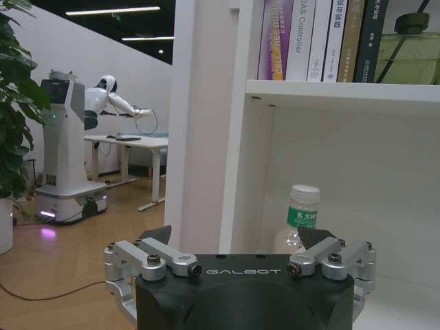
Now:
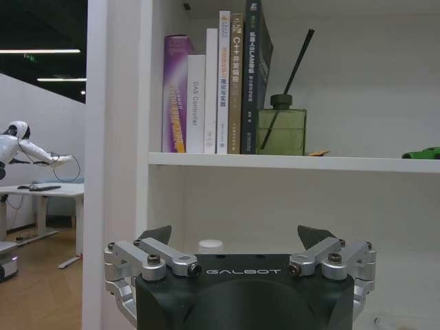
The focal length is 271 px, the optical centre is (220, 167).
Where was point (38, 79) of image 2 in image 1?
[122, 38]
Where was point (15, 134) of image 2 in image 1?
[105, 87]
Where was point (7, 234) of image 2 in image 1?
[99, 177]
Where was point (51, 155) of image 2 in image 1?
[134, 108]
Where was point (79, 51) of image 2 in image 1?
[159, 8]
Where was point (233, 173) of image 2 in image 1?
[328, 120]
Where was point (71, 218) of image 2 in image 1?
[148, 168]
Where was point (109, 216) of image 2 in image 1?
[191, 158]
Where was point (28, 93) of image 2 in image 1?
[115, 51]
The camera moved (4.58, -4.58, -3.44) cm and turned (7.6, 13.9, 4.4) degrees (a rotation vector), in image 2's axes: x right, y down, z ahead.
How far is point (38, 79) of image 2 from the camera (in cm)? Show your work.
Match in image 1: (122, 38)
Lens distortion: small
Without the rotation = (122, 38) rotated by (-7.6, -13.9, -4.4) degrees = (37, 77)
Parallax in y = 77 − 79 = -2 px, too small to triangulate
Depth by eye ≈ 553.9 cm
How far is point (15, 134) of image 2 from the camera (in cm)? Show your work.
Match in image 1: (105, 87)
Lens distortion: small
Without the rotation = (105, 87) rotated by (-7.6, -13.9, -4.4) degrees = (16, 129)
Parallax in y = 129 − 134 = -5 px, too small to triangulate
Depth by eye ≈ 250.5 cm
